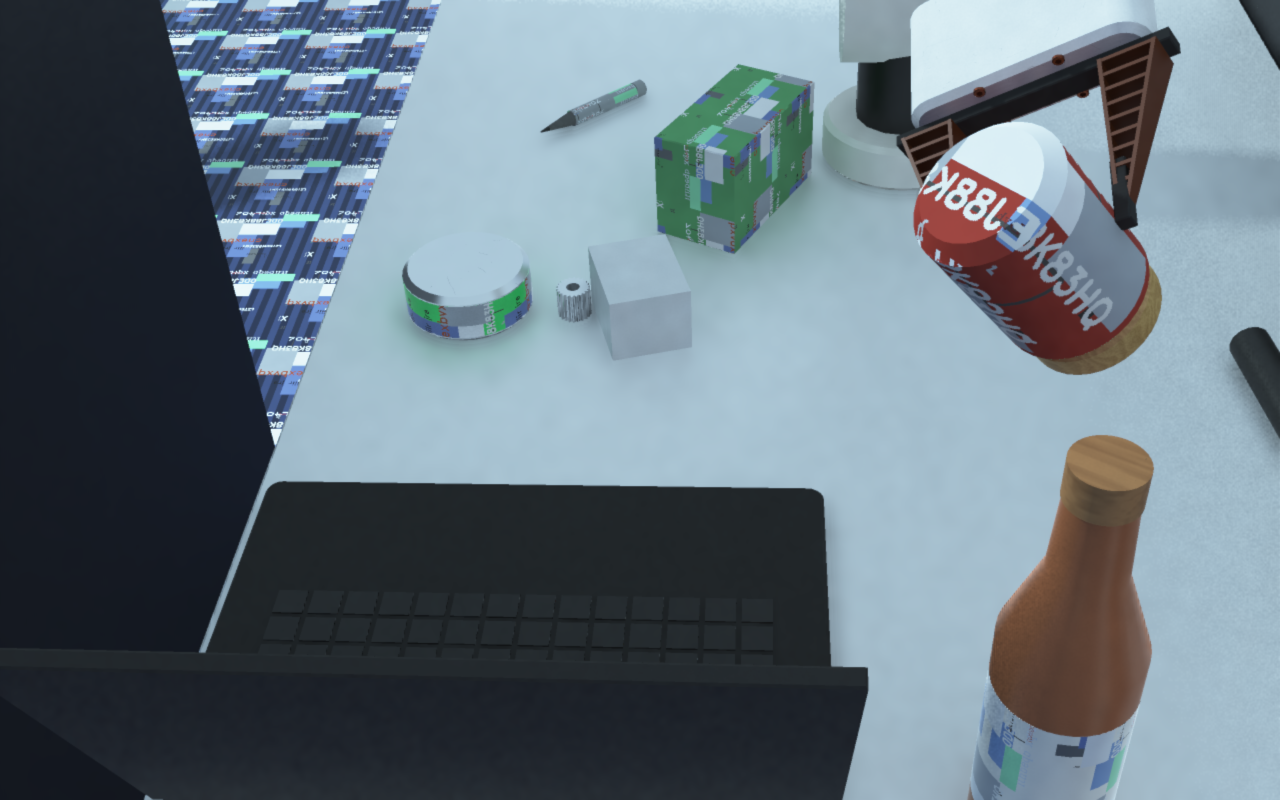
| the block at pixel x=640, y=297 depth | 943 mm |
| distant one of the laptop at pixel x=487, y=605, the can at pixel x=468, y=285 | the can |
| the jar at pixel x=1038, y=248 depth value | 521 mm |
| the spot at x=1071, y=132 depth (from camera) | 1167 mm |
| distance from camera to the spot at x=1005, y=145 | 535 mm |
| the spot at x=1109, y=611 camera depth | 556 mm |
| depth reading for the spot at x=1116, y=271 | 547 mm |
